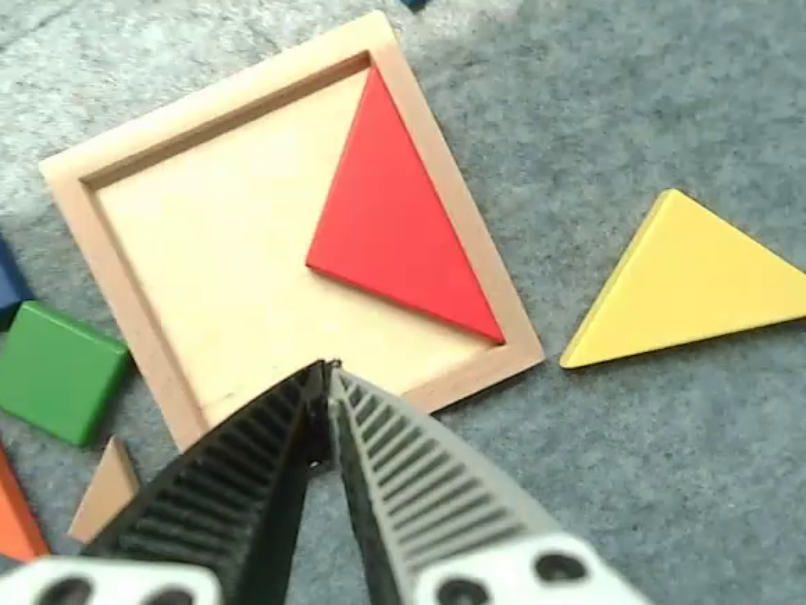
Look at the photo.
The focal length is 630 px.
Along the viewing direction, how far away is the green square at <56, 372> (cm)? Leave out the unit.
19.8
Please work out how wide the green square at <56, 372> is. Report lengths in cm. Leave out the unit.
3.7
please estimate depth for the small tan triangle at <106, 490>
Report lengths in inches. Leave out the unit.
7.9
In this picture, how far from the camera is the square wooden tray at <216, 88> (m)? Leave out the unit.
0.200
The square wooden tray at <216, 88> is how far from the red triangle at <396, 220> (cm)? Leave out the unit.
7.1
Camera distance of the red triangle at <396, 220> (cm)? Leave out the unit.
20.3
